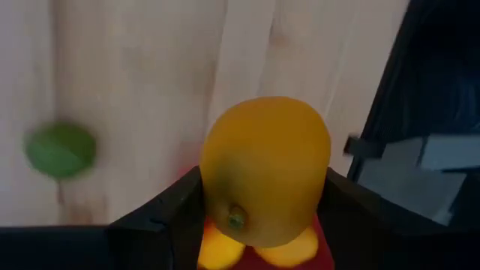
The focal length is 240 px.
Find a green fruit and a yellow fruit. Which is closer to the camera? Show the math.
Green fruit: pixel (61, 147), depth ≈ 19.5 cm
Yellow fruit: pixel (265, 158), depth ≈ 8.1 cm
Depths: 8.1 < 19.5
Closer: yellow fruit
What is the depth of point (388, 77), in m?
0.297
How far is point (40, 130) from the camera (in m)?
0.197
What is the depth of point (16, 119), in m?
0.210
